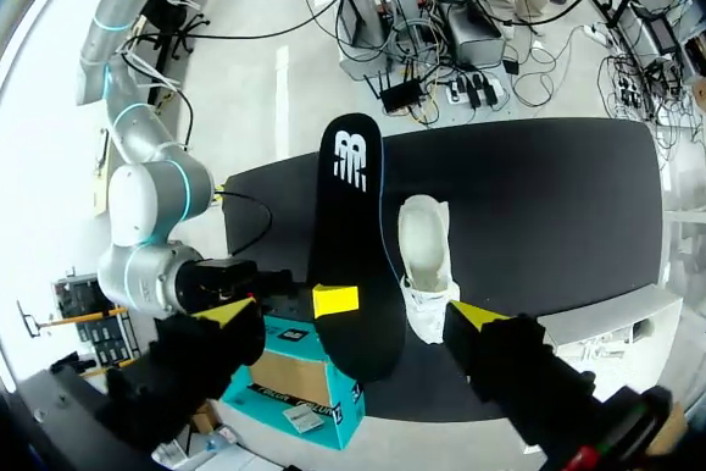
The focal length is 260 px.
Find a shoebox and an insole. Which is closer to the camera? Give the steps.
Shoebox: at (292, 391), depth ≈ 61.6 cm
Insole: at (362, 341), depth ≈ 21.5 cm
Compare the depths: 21.5 < 61.6
Answer: insole
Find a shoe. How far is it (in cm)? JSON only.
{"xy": [428, 286], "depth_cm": 37.4}
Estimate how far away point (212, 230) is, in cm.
182.1
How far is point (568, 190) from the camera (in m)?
0.373
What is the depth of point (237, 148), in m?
1.711
